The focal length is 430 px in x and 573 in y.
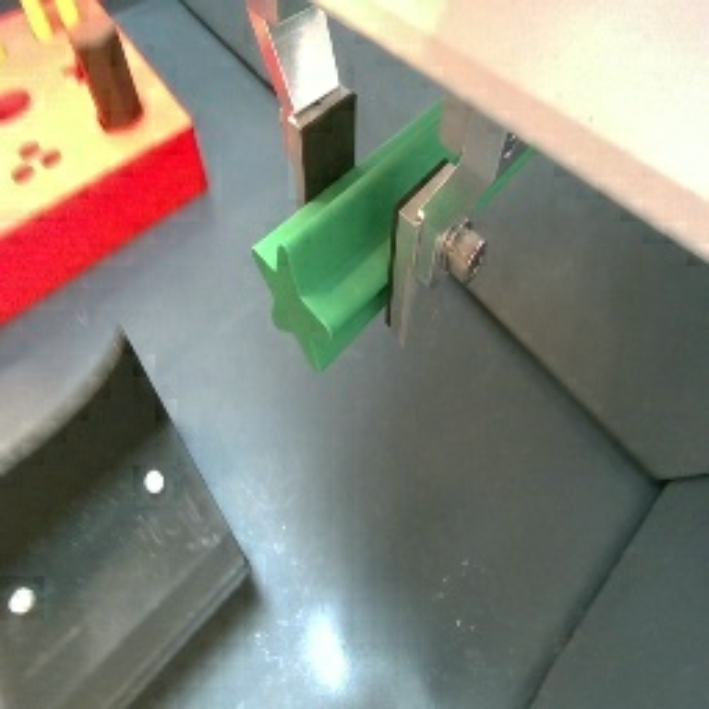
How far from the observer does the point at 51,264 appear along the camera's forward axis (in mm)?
316

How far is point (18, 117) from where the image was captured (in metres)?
0.34

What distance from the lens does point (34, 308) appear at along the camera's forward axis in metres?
0.32

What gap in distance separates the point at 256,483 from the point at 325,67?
18.8cm

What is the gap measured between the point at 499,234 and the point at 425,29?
247 mm

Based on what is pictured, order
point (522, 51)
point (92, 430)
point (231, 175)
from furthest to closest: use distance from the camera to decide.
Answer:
point (231, 175), point (92, 430), point (522, 51)

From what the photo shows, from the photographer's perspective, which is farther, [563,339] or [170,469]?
[563,339]

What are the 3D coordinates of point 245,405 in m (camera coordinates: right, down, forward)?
(-0.067, 0.025, 0.284)

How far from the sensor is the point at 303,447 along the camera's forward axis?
27.2 centimetres

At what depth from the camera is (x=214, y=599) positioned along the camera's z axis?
0.656ft

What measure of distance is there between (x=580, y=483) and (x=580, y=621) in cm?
6.1

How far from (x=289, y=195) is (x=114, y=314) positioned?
155 millimetres

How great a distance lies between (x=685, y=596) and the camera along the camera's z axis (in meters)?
0.20

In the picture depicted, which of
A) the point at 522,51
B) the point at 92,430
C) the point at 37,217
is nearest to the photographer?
the point at 522,51

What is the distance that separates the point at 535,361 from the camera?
0.972 ft

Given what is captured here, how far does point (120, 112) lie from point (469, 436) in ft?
1.01

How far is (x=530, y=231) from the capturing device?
0.29 meters

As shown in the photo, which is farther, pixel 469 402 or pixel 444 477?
pixel 469 402

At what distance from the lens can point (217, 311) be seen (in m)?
0.32

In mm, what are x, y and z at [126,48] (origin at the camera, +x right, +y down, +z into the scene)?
(-197, -205, 382)

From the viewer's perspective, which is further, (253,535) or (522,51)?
(253,535)

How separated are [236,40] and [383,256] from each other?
1.375ft

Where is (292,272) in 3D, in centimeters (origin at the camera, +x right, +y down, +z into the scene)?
(-1.5, -1.7, 12.2)
